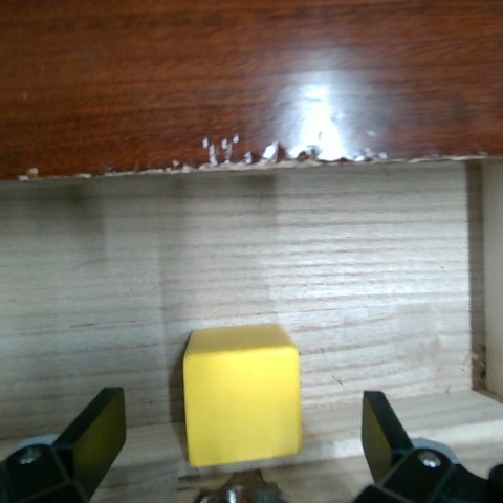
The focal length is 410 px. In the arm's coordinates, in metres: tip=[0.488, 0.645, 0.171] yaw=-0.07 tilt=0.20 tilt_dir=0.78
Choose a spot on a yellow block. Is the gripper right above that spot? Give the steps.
Yellow block: pixel (242, 393)
Where the gripper would land: (244, 388)
Gap right in the picture ≈ -0.001 m
Gap up in the picture ≈ -0.002 m
Picture right, in the arm's axes = (cos(yaw), sin(yaw)) = (cos(-0.07), sin(-0.07)) = (0.998, -0.070)
Picture up, in the arm's axes = (-sin(yaw), cos(yaw)) = (0.070, 0.998)
Move = gap right × picture right + gap up × picture up = -0.001 × (0.998, -0.070) + (-0.002) × (0.070, 0.998) = (-0.001, -0.002) m
Goal = tip + move = (0.488, 0.645) + (-0.001, -0.002) = (0.487, 0.643) m
Distance to move = √((-0.001)² + (-0.002)²) = 0.002 m
Lined up (within 0.02 m)? 0.002 < 0.02, so yes
